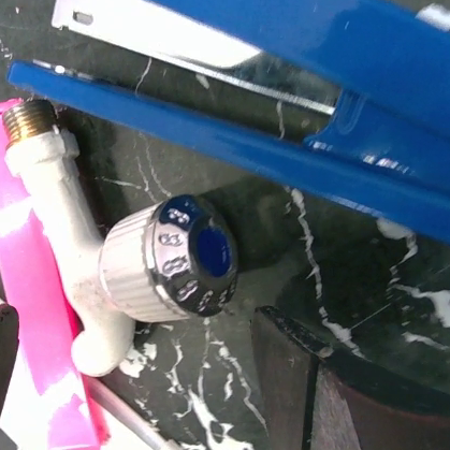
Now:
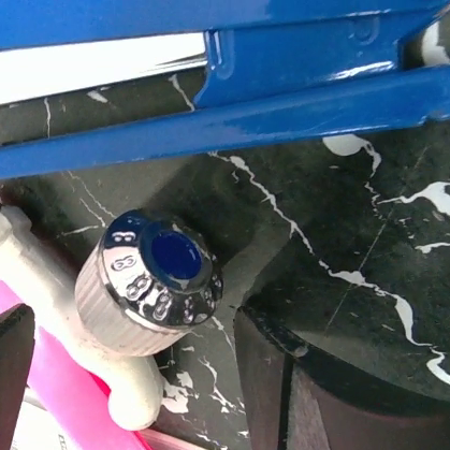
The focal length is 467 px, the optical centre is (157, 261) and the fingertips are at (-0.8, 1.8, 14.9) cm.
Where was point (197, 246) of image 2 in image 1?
[230, 251]
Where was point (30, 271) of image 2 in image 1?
[62, 199]
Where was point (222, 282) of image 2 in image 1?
[235, 289]
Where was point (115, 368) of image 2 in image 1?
[99, 317]
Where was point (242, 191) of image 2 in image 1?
[286, 221]
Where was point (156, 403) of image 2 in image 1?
[118, 359]
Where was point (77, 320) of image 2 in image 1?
[91, 264]
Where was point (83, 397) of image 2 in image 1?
[52, 326]
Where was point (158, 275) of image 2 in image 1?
[194, 262]
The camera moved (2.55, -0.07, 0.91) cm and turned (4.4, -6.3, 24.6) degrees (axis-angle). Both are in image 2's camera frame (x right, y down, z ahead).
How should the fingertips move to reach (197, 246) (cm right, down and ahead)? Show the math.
Match in image 1: (230, 251)
Lens distortion: small
Corrected for the turn = (230, 251) rotated by (-4.4, 6.3, -24.6) degrees = (279, 245)
Disparity in x = 279 - 197 = 82 px
Pixels from centre = 279 - 157 = 122 px
Depth = (focal length * move right - pixels from centre * move ahead) / disparity = (467 * 2.55 - 122 * 0.91) / 82 = (1190.85 - 111.02) / 82 = 1079.83 / 82 = 13.2 cm
Right of the camera = (x - centre x) * depth / focal length = (197 - 157) * 13.2 / 467 = 1.1 cm
Down from the camera = (y - centre y) * depth / focal length = (246 - 261) * 13.2 / 467 = -0.4 cm
Offset = (right, down, depth) - fingertips = (1.1, -0.4, 13.2) - (-0.8, 1.8, 14.9) = (1.9, -2.2, -1.7) cm
Between the fingers? no
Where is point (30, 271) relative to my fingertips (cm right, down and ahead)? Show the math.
Match in image 1: (62, 199)
Lens distortion: small
Corrected for the turn = (62, 199) rotated by (-4.4, 6.3, -24.6) degrees = (104, 268)
Disparity in x = 104 - 30 = 74 px
Pixels from centre = 104 - 157 = -53 px
Depth = (focal length * move right - pixels from centre * move ahead) / disparity = (467 * 2.55 - (-53) * 0.91) / 74 = (1190.85 - (-48.23)) / 74 = 1239.08 / 74 = 16.7 cm
Right of the camera = (x - centre x) * depth / focal length = (30 - 157) * 16.7 / 467 = -4.5 cm
Down from the camera = (y - centre y) * depth / focal length = (271 - 261) * 16.7 / 467 = 0.4 cm
Offset = (right, down, depth) - fingertips = (-4.5, 0.4, 16.7) - (-0.8, 1.8, 14.9) = (-3.7, -1.4, 1.8) cm
Between the fingers? no
